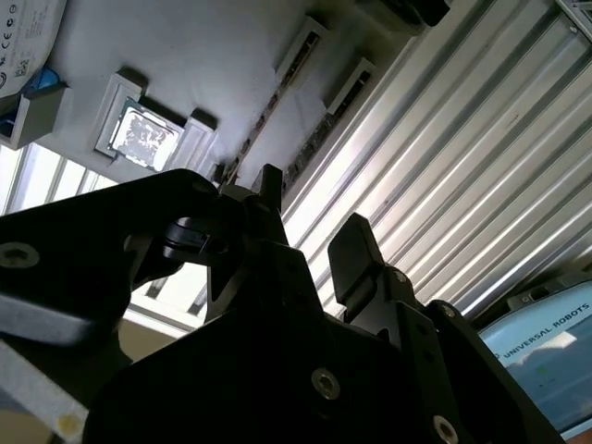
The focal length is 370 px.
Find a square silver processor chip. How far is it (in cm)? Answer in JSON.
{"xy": [144, 138], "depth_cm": 22.6}
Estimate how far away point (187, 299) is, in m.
0.321
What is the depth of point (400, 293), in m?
0.110
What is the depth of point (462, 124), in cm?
25.0
